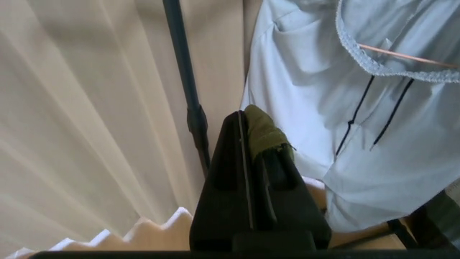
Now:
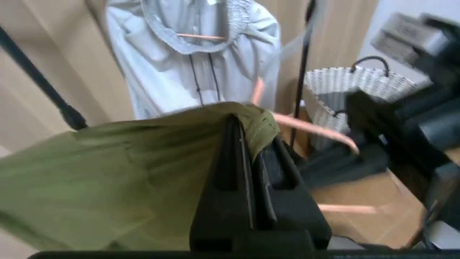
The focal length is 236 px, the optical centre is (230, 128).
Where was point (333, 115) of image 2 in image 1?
out of view
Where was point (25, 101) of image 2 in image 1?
[137, 80]
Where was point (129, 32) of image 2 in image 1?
[282, 30]
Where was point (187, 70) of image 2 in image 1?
[343, 93]
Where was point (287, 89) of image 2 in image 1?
hidden
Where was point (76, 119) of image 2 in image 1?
[198, 121]
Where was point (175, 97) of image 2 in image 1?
[302, 120]
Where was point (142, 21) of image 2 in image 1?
[312, 19]
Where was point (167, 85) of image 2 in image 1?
[297, 103]
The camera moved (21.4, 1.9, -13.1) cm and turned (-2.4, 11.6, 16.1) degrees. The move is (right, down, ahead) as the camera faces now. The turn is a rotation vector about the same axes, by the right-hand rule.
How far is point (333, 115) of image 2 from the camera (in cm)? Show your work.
Same point in image 1: out of view, so can't triangulate
Estimated depth: about 96.9 cm
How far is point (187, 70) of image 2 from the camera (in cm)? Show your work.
Same point in image 1: (343, 93)
Lens distortion: small
Without the rotation = (343, 93) rotated by (2.4, -11.6, -16.1) degrees = (276, 64)
Parallax in x = 276 - 187 = 89 px
Pixels from centre = 276 - 230 = 46 px
Depth = (focal length * move right - pixels from centre * move ahead) / parallax = (236 * 21.4 - 46 * (-13.1)) / 89 = (5050.4 - (-602.6)) / 89 = 5653 / 89 = 63.5 cm
